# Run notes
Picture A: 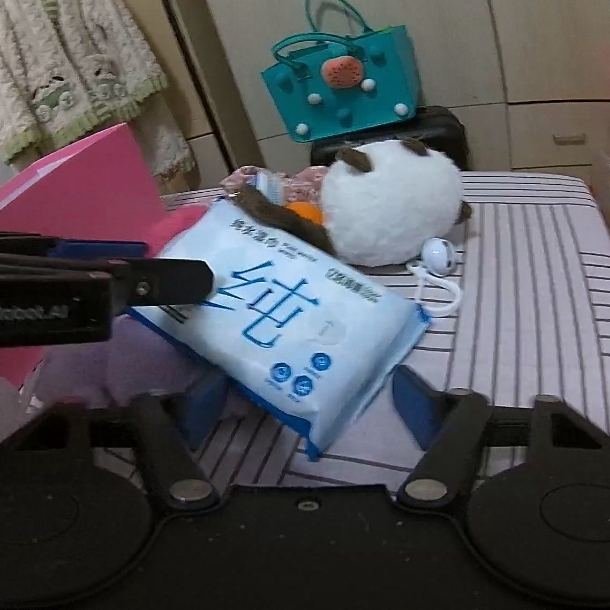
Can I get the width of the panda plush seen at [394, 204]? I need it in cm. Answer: 7.8
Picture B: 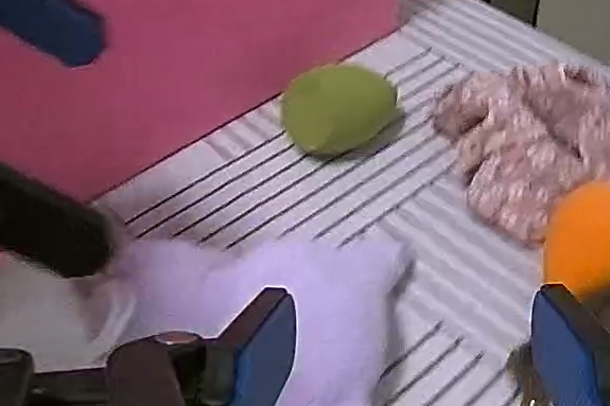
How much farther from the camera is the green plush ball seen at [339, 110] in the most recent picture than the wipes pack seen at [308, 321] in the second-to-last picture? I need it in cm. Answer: 19.3
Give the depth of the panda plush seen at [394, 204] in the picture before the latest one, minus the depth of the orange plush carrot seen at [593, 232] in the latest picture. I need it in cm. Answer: -9.6
